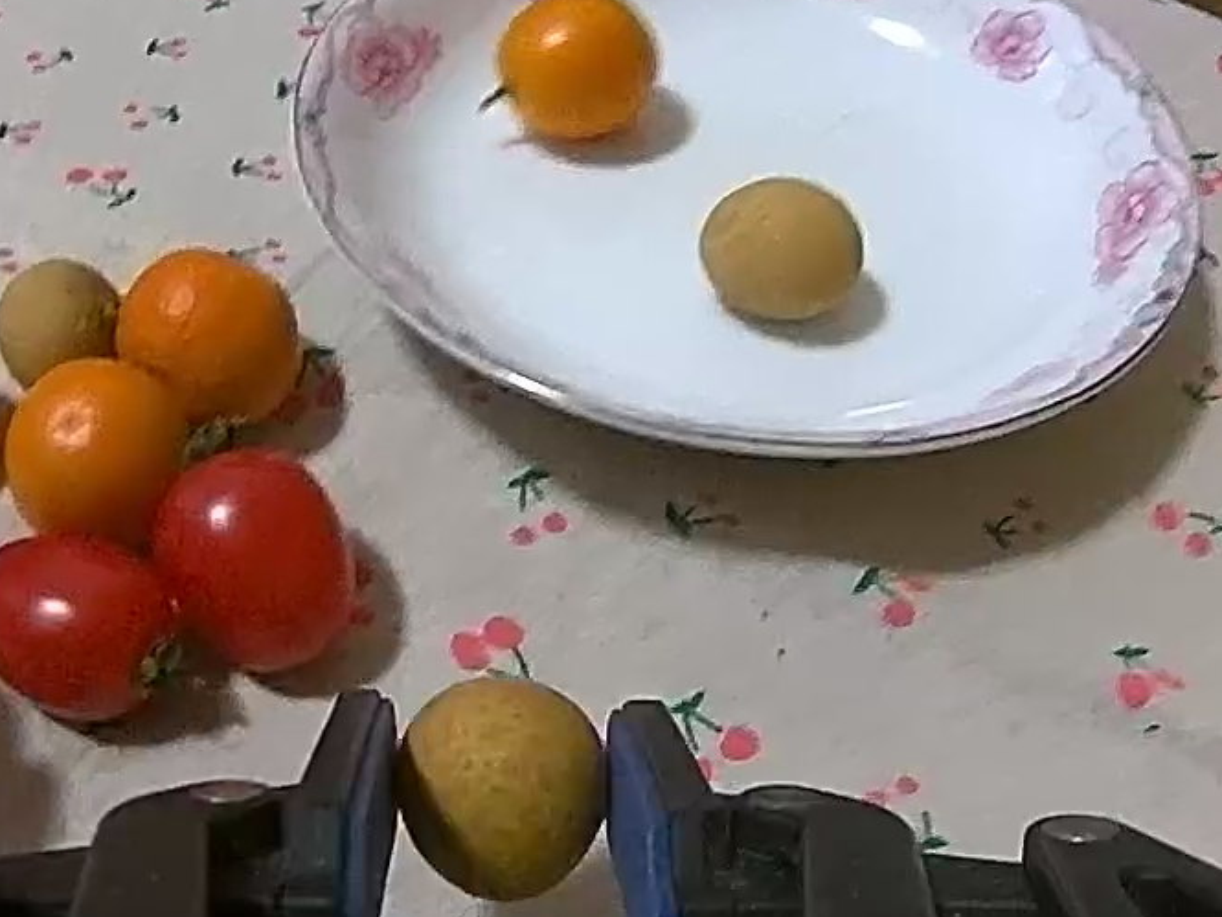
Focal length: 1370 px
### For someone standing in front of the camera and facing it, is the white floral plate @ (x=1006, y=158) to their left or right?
left

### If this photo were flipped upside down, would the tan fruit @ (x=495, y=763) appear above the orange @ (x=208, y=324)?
yes

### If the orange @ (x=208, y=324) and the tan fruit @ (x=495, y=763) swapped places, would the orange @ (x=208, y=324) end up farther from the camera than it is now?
no

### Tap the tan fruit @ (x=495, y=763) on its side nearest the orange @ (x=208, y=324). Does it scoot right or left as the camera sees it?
right

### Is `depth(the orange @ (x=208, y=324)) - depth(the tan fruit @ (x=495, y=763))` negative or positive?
positive

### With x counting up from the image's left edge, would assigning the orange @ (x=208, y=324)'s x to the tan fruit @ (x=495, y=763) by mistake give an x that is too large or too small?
too small

